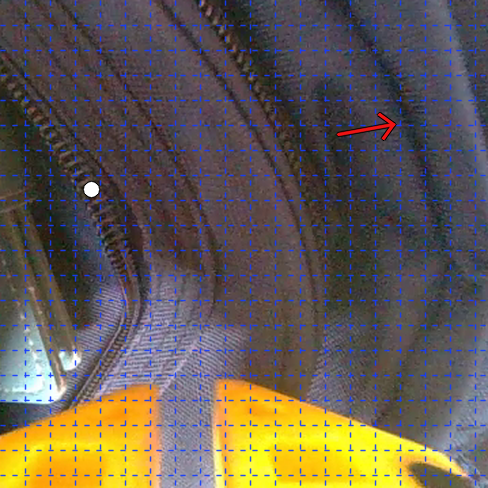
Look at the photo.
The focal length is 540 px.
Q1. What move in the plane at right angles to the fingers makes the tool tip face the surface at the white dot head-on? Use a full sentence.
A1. The end effector points straight at the surface at the white dot after shifting 0.8 inches left and 1.0 inches up.

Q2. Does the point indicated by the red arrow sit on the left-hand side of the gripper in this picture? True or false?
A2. false

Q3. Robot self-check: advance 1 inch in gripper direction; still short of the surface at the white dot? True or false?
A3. true

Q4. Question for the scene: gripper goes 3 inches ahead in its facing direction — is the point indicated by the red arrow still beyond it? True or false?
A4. false

